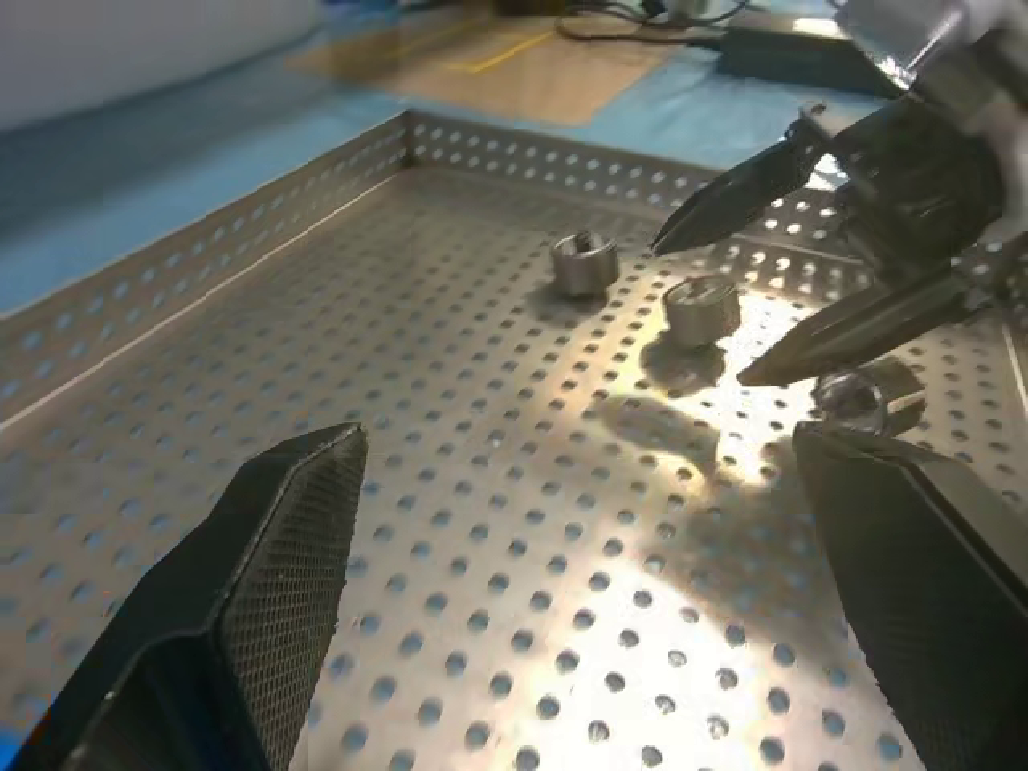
teleop here, will the rollers fit between the pads at 2.1 cm open?
no

I want to know how far the rollers is from the camera.
28.7 cm

